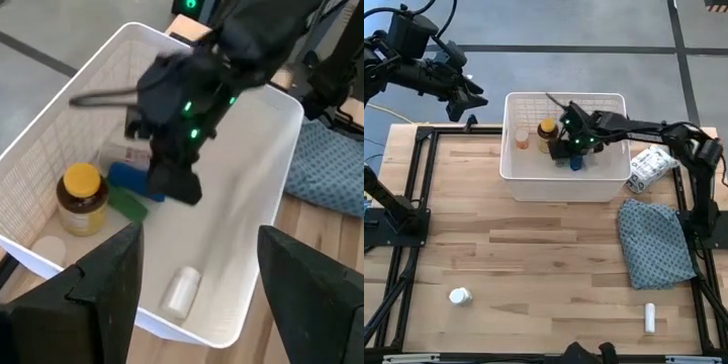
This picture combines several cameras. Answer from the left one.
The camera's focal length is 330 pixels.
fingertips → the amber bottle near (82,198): 36.2 centimeters
